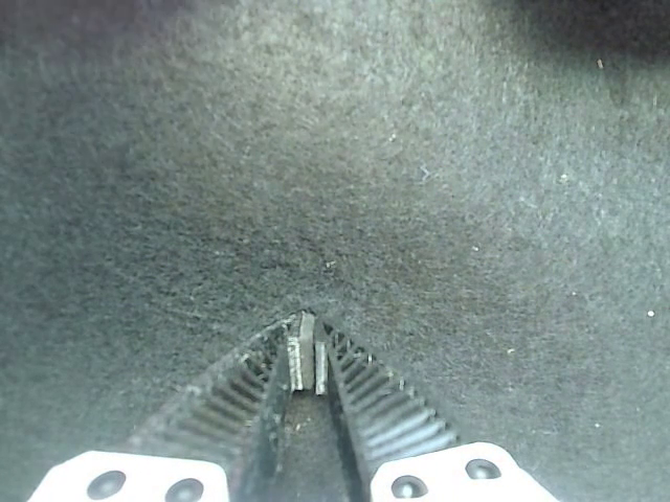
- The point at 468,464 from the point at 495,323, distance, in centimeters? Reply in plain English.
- From the point at 468,464 to the point at 495,323 it is 7 centimeters.
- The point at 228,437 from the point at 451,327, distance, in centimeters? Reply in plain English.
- From the point at 228,437 to the point at 451,327 it is 7 centimeters.
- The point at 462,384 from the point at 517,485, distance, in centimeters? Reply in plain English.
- From the point at 462,384 to the point at 517,485 it is 6 centimeters.
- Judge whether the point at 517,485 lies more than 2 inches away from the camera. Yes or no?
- Yes
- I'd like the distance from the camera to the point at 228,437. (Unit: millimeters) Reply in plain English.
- The camera sees the point at 228,437 at a depth of 93 millimeters.
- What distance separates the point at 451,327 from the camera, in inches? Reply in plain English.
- The point at 451,327 sits 6 inches from the camera.
